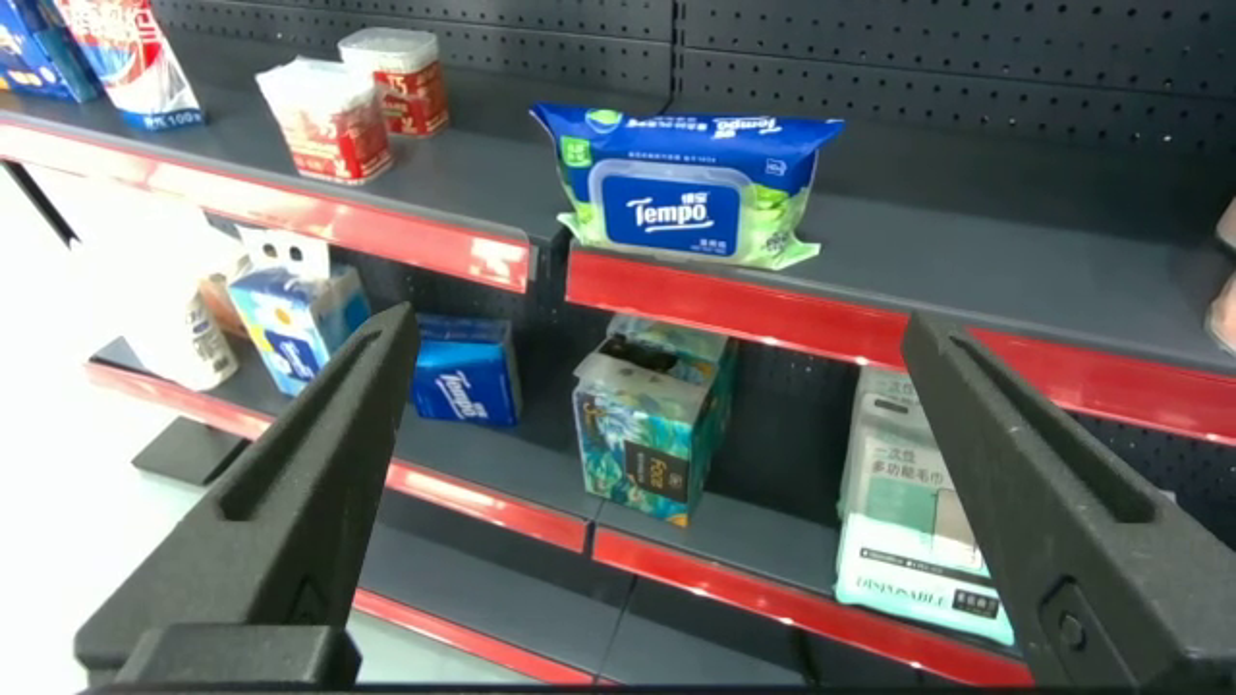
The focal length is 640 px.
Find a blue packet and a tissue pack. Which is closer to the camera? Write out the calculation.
Blue packet: pixel (684, 182), depth ≈ 41.8 cm
Tissue pack: pixel (466, 379), depth ≈ 78.0 cm
Comparison: 41.8 < 78.0
Closer to the camera: blue packet
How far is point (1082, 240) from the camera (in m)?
0.482
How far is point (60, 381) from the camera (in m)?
1.372
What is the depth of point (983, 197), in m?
0.528
